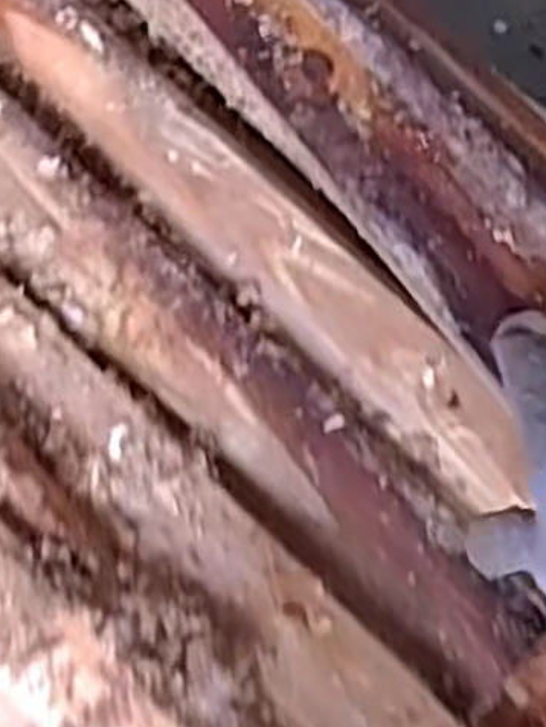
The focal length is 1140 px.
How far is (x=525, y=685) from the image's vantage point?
23.13 inches

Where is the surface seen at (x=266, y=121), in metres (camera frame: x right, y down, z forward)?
(-0.004, -0.134, 0.622)

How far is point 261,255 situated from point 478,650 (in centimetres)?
23.8

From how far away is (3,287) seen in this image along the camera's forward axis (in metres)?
0.64

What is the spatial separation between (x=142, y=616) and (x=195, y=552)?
42 mm

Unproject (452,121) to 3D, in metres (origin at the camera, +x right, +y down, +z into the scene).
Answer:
(0.093, -0.126, 0.583)

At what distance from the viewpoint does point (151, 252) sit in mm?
640

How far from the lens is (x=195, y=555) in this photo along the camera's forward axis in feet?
1.94

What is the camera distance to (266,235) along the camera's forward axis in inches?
24.95

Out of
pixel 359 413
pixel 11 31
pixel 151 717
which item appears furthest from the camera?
pixel 11 31

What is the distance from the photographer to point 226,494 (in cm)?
59.9

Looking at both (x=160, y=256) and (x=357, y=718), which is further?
(x=160, y=256)

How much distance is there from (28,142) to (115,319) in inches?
4.84

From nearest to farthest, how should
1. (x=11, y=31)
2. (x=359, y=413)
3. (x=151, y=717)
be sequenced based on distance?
(x=151, y=717), (x=359, y=413), (x=11, y=31)

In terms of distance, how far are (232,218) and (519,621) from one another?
0.870 ft

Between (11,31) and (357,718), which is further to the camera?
(11,31)

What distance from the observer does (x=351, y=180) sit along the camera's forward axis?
590 mm

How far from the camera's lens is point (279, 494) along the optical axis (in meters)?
0.61

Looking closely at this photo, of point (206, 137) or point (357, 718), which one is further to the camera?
point (206, 137)

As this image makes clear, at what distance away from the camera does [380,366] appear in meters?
0.62

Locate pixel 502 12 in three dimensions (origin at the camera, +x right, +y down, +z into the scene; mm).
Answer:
(295, -451, 1436)

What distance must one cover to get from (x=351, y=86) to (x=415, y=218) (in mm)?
85

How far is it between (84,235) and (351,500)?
0.21 m
